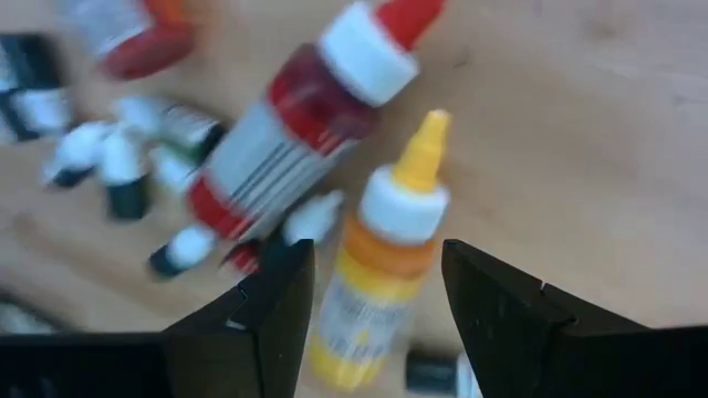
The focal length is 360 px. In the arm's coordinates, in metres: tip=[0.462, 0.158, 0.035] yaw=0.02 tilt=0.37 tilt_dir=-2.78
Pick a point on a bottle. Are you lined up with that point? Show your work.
Bottle: at (384, 259)
Where the gripper would land: (390, 253)
Gap right in the picture ~ -0.002 m
Gap up in the picture ~ -0.002 m
Picture right, in the arm's axes = (cos(yaw), sin(yaw)) = (cos(0.02), sin(0.02)) = (1.000, 0.020)
Picture up, in the arm's axes = (-sin(yaw), cos(yaw)) = (-0.020, 1.000)
Move = gap right * picture right + gap up * picture up = -0.002 * (1.000, 0.020) + (-0.002) * (-0.020, 1.000) = (-0.002, -0.002) m
New position = tip + move = (0.462, 0.158) + (-0.002, -0.002) = (0.460, 0.156) m
Length of the move = sqrt((-0.002)**2 + (-0.002)**2) = 0.003 m
Lined up (within 0.02 m)? 0.003 < 0.02, so yes
